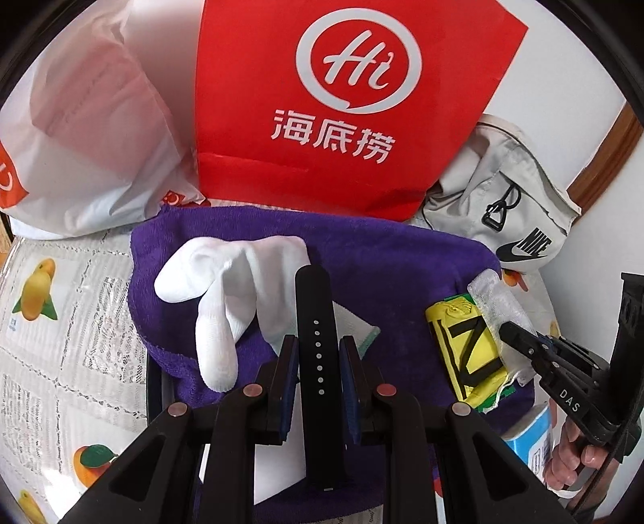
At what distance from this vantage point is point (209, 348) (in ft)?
0.283

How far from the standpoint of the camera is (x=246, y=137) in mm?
167

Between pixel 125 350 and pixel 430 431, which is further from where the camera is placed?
pixel 125 350

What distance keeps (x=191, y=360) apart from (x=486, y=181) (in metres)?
0.325

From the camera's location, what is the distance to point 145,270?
13.0cm

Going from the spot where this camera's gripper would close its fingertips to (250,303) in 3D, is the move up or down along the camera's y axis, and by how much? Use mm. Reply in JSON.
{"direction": "up", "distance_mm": 22}

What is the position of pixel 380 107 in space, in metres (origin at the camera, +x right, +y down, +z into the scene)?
(0.046, -0.126, 0.144)

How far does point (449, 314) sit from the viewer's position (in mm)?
200

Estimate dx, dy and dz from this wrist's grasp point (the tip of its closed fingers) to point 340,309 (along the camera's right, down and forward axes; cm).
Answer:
(1.7, -1.3, 5.2)

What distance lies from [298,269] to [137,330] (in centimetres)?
10.6

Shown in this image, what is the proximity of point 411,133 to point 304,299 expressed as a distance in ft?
0.508

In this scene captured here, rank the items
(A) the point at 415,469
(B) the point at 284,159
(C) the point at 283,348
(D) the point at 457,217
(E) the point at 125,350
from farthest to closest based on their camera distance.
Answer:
(D) the point at 457,217 > (B) the point at 284,159 > (E) the point at 125,350 > (C) the point at 283,348 > (A) the point at 415,469

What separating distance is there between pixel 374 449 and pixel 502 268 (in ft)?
1.119

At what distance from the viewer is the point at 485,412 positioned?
169 mm

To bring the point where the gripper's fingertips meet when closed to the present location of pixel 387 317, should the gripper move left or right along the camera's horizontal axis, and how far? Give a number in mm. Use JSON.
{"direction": "right", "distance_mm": 59}

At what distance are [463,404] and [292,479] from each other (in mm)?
90

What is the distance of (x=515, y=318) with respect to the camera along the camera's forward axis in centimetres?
16.5

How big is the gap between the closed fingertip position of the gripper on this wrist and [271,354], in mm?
46

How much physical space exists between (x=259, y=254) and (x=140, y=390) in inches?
4.96

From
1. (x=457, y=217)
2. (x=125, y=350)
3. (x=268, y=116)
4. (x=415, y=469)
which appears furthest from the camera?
(x=457, y=217)

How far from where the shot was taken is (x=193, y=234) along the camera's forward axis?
163 millimetres

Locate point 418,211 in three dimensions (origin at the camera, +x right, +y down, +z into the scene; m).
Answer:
(0.136, -0.092, 0.307)

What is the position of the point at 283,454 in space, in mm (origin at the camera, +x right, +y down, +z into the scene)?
(-17, 86, 99)

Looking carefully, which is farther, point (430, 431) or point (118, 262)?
point (118, 262)

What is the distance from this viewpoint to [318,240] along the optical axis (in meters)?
0.204

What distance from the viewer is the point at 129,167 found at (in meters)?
0.135

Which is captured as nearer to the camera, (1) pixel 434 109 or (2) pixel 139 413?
(2) pixel 139 413
